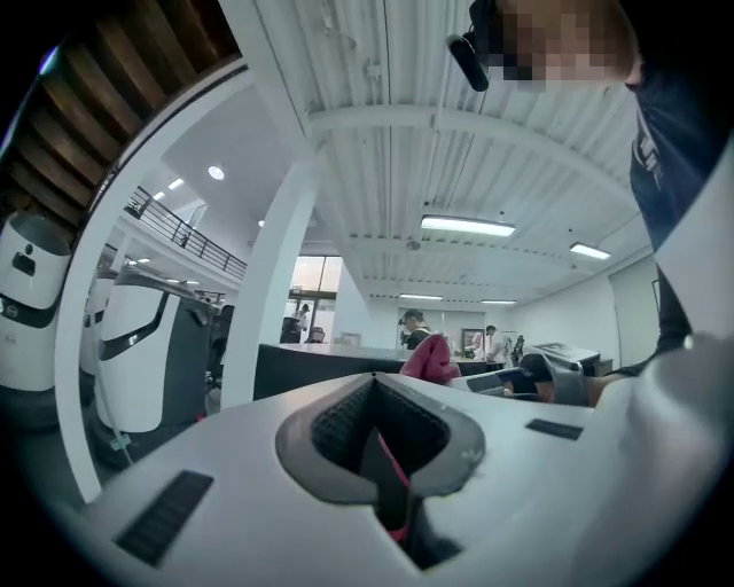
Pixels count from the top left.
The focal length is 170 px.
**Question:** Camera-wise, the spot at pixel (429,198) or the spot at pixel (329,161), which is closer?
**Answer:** Closer: the spot at pixel (329,161)

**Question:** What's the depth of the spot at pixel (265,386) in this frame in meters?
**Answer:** Close to 0.22 m.

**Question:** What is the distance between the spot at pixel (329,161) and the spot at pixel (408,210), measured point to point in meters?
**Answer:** Best guess: 1.18 m.

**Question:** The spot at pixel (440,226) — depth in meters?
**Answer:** It's 1.90 m away.

